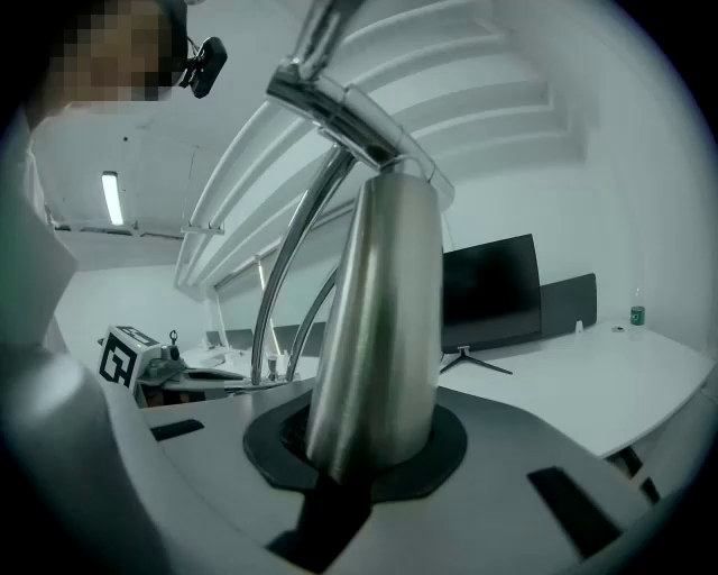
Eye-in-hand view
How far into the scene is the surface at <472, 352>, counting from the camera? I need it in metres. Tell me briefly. Somewhere near 0.623 m.
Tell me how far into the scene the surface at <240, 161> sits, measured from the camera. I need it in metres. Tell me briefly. Depth: 0.861 m.
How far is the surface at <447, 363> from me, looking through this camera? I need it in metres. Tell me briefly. About 0.632 m.
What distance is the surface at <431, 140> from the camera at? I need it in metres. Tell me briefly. About 0.694 m from the camera.
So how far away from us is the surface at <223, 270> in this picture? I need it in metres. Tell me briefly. Depth: 2.001 m.
